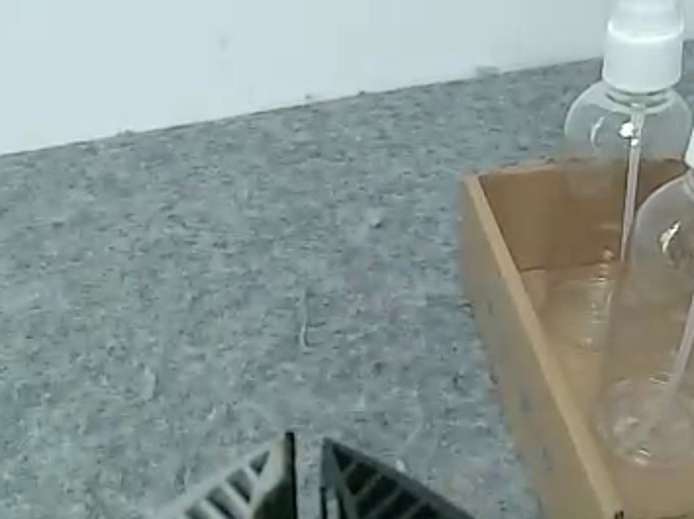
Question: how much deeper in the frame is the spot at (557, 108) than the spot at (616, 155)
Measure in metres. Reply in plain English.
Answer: The extra depth of the spot at (557, 108) over the spot at (616, 155) is 0.187 m.

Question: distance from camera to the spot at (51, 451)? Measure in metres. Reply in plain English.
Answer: The camera's distance to the spot at (51, 451) comes out to 0.306 m.

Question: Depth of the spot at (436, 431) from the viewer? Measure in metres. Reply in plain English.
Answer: From the look of it, the spot at (436, 431) is 0.300 m from the camera.

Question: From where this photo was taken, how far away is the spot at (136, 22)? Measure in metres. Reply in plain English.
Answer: The distance between the lens and the spot at (136, 22) is 0.437 m.

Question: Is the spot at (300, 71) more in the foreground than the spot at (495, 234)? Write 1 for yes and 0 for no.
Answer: 0

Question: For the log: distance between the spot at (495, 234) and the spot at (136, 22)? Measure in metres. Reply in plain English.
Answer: The 3D distance between the spot at (495, 234) and the spot at (136, 22) comes to 0.229 m.

